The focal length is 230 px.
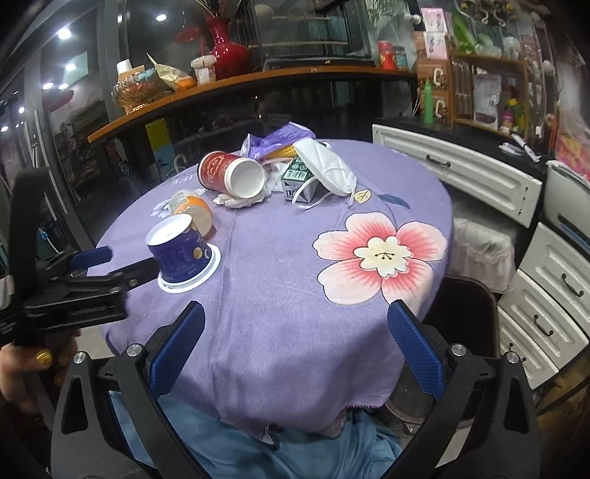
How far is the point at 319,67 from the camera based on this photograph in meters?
0.72

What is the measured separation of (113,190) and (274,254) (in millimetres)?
825

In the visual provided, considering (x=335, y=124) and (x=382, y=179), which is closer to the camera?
(x=382, y=179)

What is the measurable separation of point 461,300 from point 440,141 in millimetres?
548

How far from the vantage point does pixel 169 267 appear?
222 millimetres

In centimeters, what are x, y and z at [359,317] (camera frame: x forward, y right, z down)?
(17.6, 5.3, 6.6)

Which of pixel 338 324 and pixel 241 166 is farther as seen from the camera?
pixel 241 166

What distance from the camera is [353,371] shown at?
171 mm

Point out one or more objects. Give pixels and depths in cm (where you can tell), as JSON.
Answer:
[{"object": "white face mask", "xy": [324, 165], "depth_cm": 32.4}, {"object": "small green carton", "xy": [298, 180], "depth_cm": 32.3}, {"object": "purple flowered cloth", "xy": [280, 294], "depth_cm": 20.9}, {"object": "purple wrapper", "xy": [284, 138]}]

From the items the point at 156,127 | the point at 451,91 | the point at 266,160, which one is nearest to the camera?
the point at 266,160

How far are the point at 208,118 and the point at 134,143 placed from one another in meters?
0.88

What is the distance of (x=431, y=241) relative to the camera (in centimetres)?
23.4

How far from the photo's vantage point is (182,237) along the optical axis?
0.721 ft

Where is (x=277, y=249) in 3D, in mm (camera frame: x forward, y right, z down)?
(267, -22, 14)

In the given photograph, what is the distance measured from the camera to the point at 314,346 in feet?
0.53

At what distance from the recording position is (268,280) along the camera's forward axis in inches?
8.98

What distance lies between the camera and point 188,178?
2.008 ft

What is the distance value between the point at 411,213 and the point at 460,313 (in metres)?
0.30
